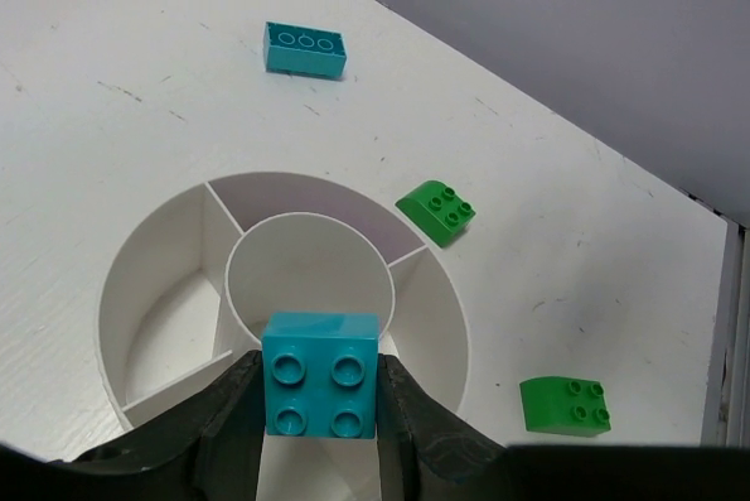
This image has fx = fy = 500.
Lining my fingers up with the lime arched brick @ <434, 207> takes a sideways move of 0.07 meters to the right.
